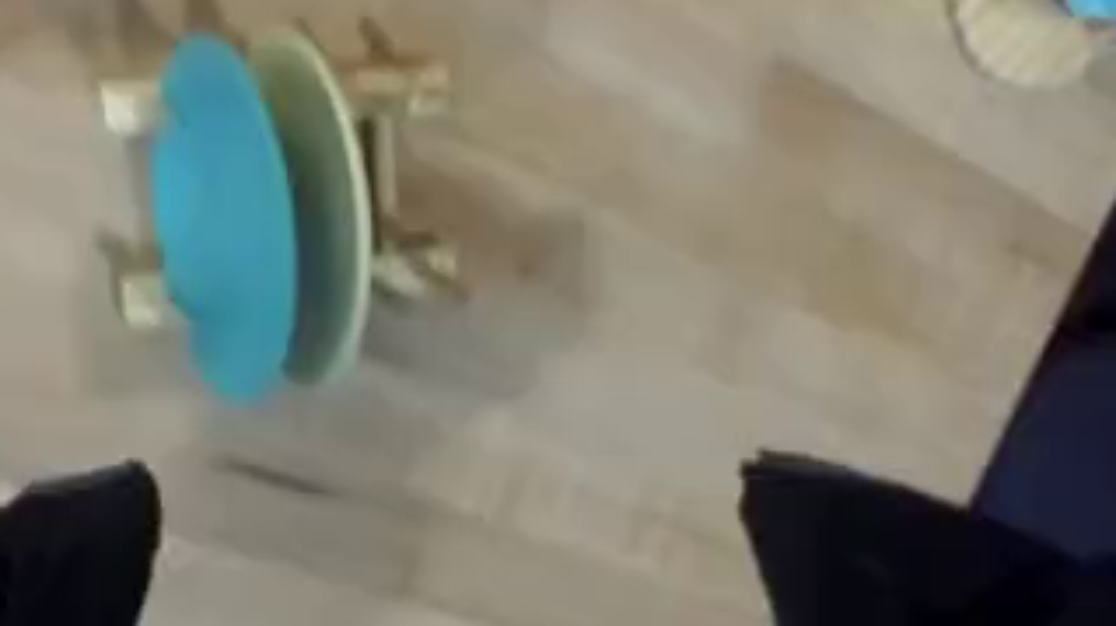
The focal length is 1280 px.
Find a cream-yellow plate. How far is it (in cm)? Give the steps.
Location: (330, 201)
Edges: (301, 33), (339, 374)
Span in the image = √((339 − 301)² + (374 − 33)²) = 343 px
Physical span ≈ 10.2 cm
Distance from the camera = focal length × physical span / span in the image = 1280 × 10.2 / 343 = 38.1 cm
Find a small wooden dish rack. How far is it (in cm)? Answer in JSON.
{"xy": [411, 82], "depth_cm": 46.7}
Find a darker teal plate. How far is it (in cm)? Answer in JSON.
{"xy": [222, 215], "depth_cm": 40.7}
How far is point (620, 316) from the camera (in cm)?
54.1
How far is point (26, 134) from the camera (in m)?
0.442
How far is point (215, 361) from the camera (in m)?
0.426
